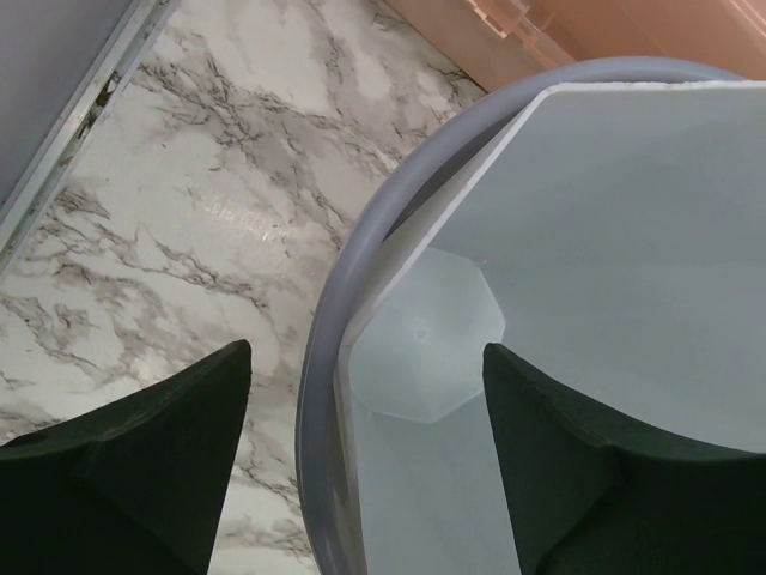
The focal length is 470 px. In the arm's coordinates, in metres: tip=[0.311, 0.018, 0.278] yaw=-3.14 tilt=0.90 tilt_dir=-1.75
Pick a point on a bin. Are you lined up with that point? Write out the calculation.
Bin: at (578, 230)
Going straight down, the gripper lands at: (309, 318)
Offset right in the image ≈ 0.140 m
Offset up in the image ≈ 0.056 m
Image right, in the arm's axes = (cos(yaw), sin(yaw)) = (cos(-3.14), sin(-3.14)) = (-1.000, -0.002)
Image up, in the arm's axes = (-sin(yaw), cos(yaw)) = (0.002, -1.000)
Move = offset right × image right + offset up × image up = 0.140 × (-1.000, -0.002) + 0.056 × (0.002, -1.000) = (-0.140, -0.056) m
New position = tip + move = (0.311, 0.018) + (-0.140, -0.056) = (0.171, -0.038) m
Length of the move = √((-0.140)² + (-0.056)²) = 0.151 m
Lined up (within 0.02 m)? 0.151 ≥ 0.02, so no
